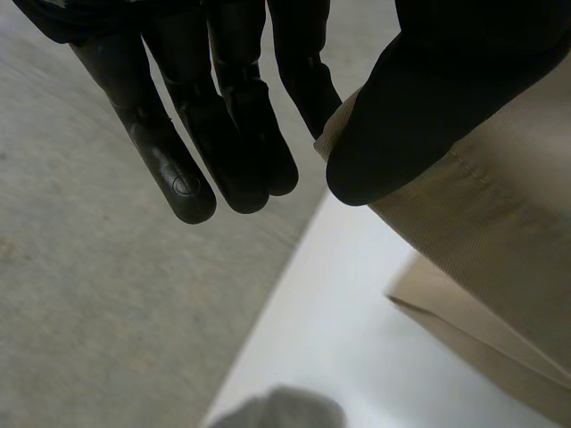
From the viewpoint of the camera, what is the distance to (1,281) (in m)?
0.516

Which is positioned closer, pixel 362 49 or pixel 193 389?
pixel 193 389

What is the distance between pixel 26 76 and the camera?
54.9 cm

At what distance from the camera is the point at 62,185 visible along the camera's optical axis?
55.5 centimetres

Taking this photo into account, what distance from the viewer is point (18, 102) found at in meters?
0.542

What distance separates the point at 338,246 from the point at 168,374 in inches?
14.19

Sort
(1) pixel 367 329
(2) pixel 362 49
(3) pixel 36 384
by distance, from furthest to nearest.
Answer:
(2) pixel 362 49 → (3) pixel 36 384 → (1) pixel 367 329

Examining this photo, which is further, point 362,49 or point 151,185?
point 362,49

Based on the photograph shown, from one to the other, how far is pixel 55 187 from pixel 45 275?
0.137 meters

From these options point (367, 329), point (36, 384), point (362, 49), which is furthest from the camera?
point (362, 49)

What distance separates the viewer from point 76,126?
56.9cm

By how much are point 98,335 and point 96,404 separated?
10.6cm

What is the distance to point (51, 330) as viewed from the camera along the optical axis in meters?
0.533

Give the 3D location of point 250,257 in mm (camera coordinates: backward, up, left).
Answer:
(-655, -75, 68)

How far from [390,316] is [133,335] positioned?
43.2 centimetres

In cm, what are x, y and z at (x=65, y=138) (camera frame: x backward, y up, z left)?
(-56.1, 12.7, 35.7)

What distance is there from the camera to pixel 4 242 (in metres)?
0.521

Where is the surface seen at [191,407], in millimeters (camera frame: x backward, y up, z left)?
(-596, -326, 163)

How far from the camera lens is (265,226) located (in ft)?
2.203

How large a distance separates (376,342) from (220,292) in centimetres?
35.3

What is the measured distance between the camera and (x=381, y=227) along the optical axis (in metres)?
0.455

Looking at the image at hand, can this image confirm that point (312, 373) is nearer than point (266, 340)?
Yes

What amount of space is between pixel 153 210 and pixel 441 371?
498 mm
